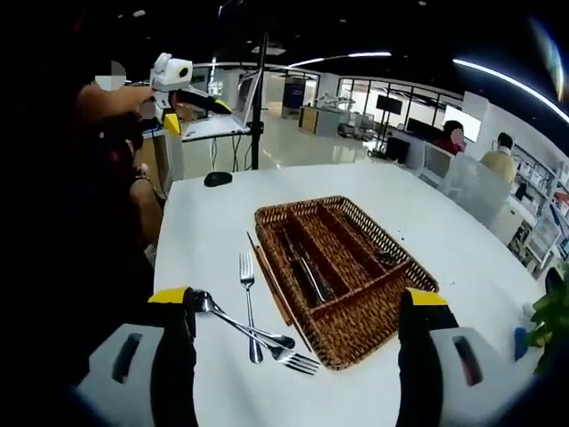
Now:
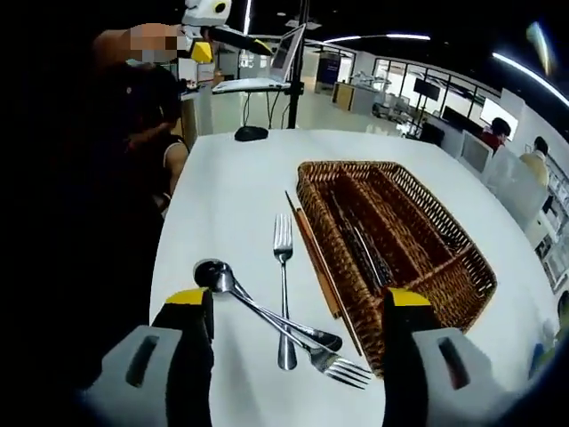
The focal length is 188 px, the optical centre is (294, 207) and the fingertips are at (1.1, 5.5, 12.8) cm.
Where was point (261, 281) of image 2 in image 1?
[232, 302]
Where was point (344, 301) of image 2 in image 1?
[294, 312]
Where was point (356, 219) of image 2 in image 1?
[303, 250]
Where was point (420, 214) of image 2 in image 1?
[357, 241]
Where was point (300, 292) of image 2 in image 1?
[262, 308]
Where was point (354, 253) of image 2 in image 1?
[302, 276]
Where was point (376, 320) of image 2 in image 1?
[311, 323]
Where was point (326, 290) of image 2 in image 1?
[280, 306]
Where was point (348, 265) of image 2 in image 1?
[293, 287]
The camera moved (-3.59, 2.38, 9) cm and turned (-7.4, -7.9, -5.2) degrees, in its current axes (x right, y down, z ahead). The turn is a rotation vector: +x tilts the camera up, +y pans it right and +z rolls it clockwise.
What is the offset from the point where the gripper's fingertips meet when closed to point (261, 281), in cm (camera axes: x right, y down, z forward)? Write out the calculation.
In image 1: (232, 302)
Lens distortion: too large to triangulate
Depth by eye ≈ 21.9 cm
Right of the camera ≈ -4.1 cm
Down from the camera ≈ 9.3 cm
Offset = (right, down, depth) - fingertips = (-4.1, 9.3, 21.9) - (1.1, 5.5, 12.8) = (-5.2, 3.8, 9.1) cm
Between the fingers? no
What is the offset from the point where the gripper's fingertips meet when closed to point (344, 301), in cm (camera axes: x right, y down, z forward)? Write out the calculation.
In image 1: (294, 312)
Lens distortion: too large to triangulate
Depth by eye ≈ 19.3 cm
Right of the camera ≈ 5.7 cm
Down from the camera ≈ 10.9 cm
Offset = (right, down, depth) - fingertips = (5.7, 10.9, 19.3) - (1.1, 5.5, 12.8) = (4.6, 5.4, 6.5) cm
Between the fingers? no
